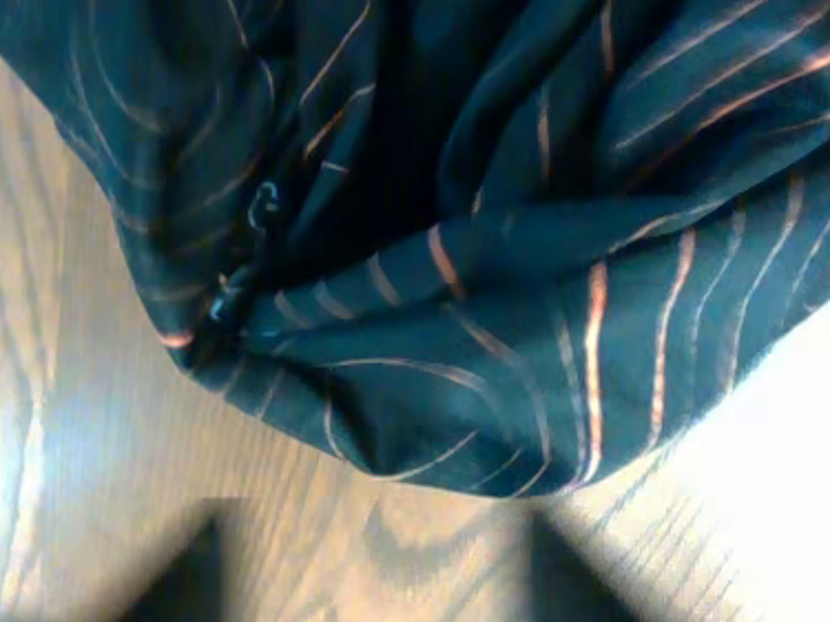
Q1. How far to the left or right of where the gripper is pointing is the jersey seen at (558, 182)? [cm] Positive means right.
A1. +3.6

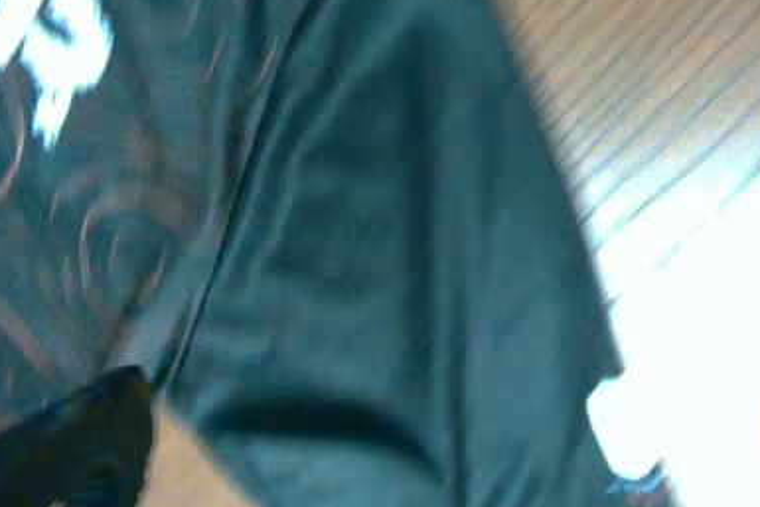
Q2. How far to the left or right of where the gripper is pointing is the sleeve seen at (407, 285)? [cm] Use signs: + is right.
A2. -1.8

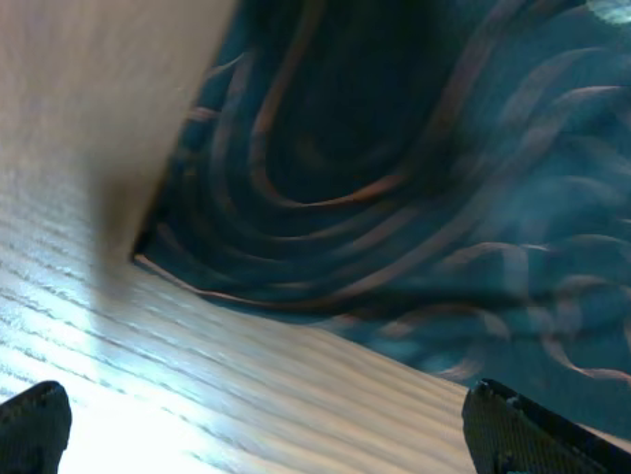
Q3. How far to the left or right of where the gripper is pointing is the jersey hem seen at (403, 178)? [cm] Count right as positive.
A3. +5.0

